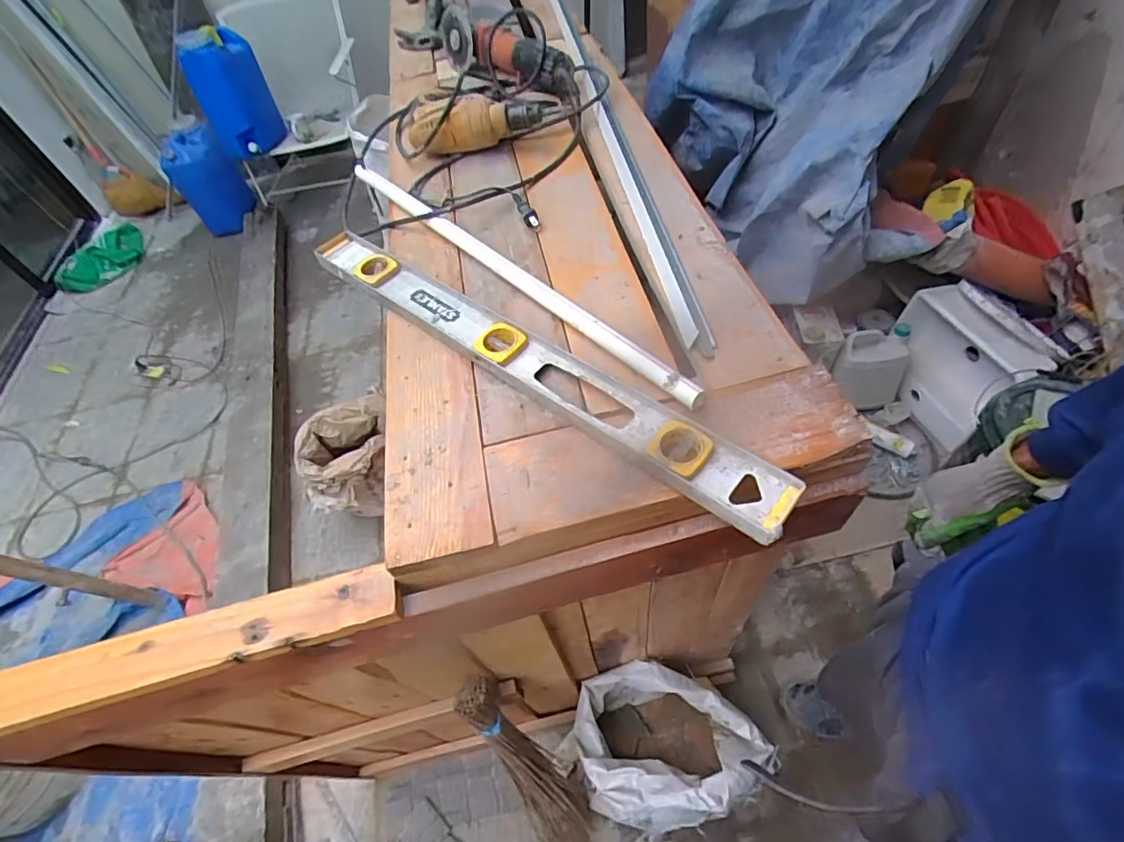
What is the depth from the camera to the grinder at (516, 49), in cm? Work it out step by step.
Opposite edges: (439, 28), (578, 86)
Real size parallel to the image plane: about 26.9 cm
Apparent size = sqrt((578 - 439)^2 + (86 - 28)^2) = 151 px
Focal length: about 530 px
Distance from the camera = focal length * real size / apparent size = 530 * 26.9 / 151 = 94.4 cm
